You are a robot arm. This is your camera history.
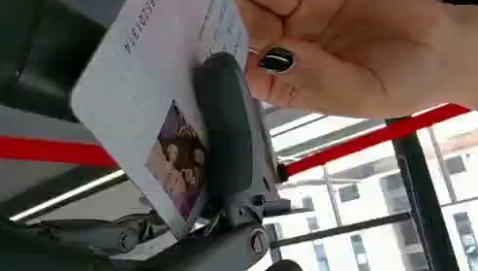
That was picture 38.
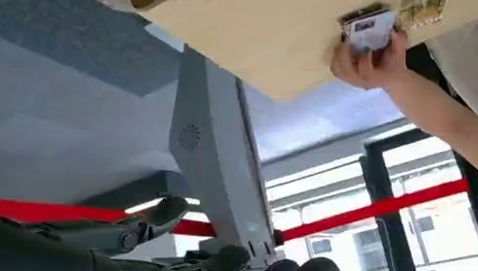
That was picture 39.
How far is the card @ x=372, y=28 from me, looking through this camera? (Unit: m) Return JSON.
{"value_m": 0.56}
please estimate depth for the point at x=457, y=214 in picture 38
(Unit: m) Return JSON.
{"value_m": 3.15}
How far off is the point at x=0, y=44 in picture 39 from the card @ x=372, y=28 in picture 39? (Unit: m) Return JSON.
{"value_m": 1.59}
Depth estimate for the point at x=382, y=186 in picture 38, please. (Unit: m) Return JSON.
{"value_m": 3.69}
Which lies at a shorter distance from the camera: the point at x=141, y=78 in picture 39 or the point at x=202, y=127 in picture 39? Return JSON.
{"value": "point at x=202, y=127 in picture 39"}
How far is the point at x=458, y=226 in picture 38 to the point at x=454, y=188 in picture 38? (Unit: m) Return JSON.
{"value_m": 0.30}
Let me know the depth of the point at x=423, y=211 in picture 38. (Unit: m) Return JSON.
{"value_m": 3.13}
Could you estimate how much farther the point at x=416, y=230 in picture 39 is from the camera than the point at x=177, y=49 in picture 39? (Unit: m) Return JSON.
{"value_m": 1.54}
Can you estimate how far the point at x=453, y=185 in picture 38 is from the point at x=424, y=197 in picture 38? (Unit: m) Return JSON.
{"value_m": 0.29}
